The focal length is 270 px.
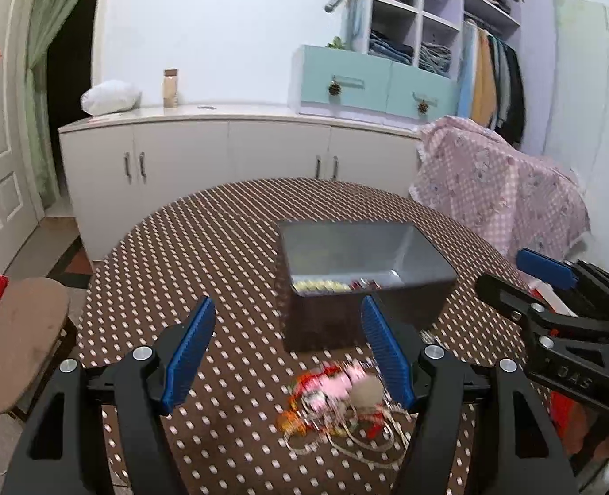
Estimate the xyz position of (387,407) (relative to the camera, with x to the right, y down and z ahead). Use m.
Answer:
(0.061, 0.116, 0.167)

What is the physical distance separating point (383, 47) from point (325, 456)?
123.3 centimetres

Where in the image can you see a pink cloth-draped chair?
(499, 191)

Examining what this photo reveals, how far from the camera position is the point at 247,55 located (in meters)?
1.095

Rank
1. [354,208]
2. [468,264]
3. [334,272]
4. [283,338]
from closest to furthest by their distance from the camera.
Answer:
1. [283,338]
2. [334,272]
3. [468,264]
4. [354,208]

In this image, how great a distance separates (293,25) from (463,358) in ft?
4.817

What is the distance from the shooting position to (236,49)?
1.067 meters

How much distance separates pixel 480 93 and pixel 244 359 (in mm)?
1357

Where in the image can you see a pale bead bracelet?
(316, 284)

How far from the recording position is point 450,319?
0.818ft

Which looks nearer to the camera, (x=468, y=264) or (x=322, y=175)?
(x=468, y=264)

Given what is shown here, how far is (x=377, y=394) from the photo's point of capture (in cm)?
16.9

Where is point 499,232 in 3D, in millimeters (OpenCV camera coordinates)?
(613, -35, 699)

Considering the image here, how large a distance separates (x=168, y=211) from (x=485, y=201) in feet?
3.000

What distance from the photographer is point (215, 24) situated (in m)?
0.965

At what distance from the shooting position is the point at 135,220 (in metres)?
1.013

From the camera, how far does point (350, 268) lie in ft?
0.947

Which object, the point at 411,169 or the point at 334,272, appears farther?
the point at 411,169

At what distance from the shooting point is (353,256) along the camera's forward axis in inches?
11.00

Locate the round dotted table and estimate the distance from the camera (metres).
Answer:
(221, 239), 0.325 metres

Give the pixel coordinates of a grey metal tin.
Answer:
(415, 257)
